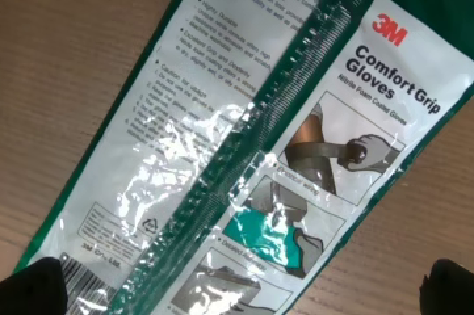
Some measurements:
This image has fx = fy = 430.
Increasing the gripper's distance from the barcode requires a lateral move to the right.
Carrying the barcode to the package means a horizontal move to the right in the frame.
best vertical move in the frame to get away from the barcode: up
